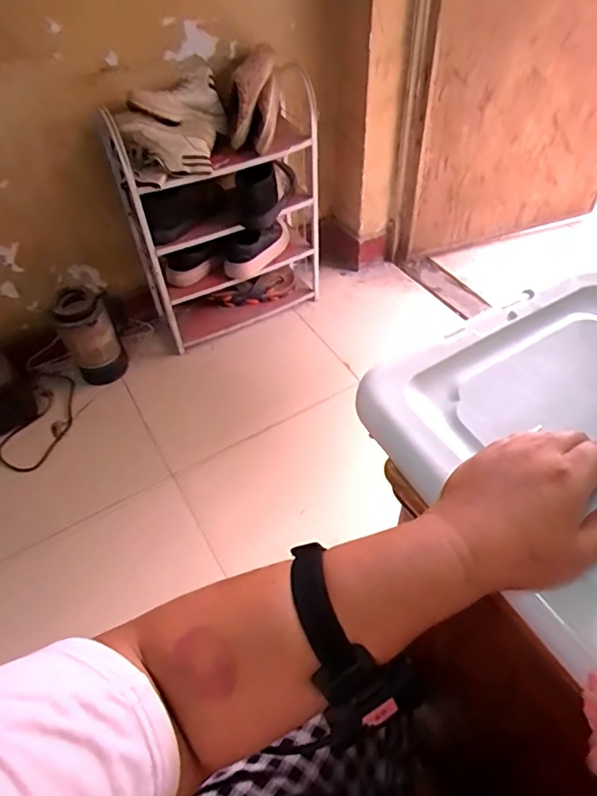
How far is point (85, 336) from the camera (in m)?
1.419
